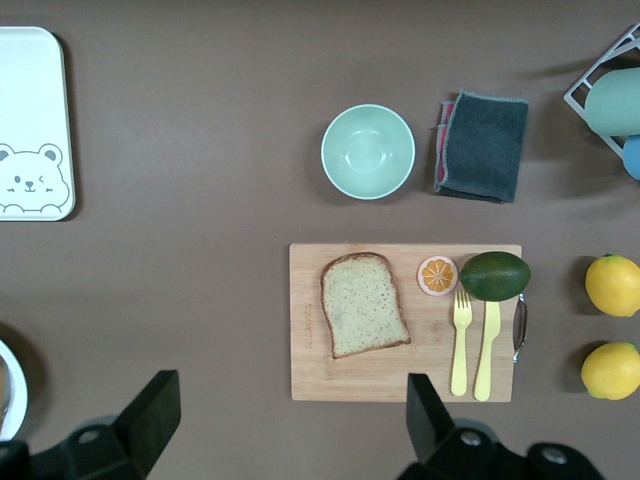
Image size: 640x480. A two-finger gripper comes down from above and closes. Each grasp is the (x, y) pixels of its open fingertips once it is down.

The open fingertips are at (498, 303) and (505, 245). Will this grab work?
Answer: Yes

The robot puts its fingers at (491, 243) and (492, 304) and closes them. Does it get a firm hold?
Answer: Yes

